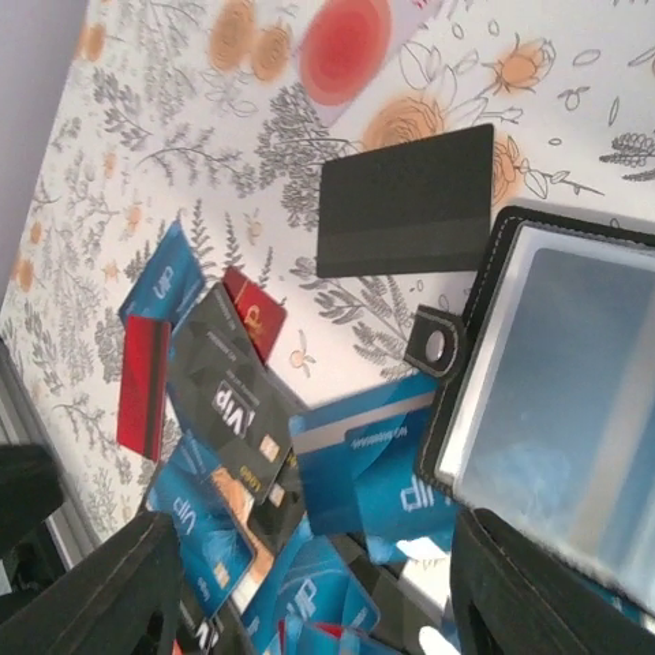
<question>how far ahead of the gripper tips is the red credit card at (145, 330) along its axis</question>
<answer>259 millimeters</answer>
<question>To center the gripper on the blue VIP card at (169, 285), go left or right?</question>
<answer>left</answer>
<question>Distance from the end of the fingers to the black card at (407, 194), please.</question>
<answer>170 millimeters</answer>
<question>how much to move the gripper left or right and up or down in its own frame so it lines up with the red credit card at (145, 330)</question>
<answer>left: 113 millimeters, down: 85 millimeters</answer>
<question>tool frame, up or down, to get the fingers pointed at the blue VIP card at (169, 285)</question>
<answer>down</answer>
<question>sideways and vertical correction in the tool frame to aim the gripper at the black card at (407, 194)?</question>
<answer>right: 32 millimeters, up: 21 millimeters</answer>
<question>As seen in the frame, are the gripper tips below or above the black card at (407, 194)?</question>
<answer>below</answer>
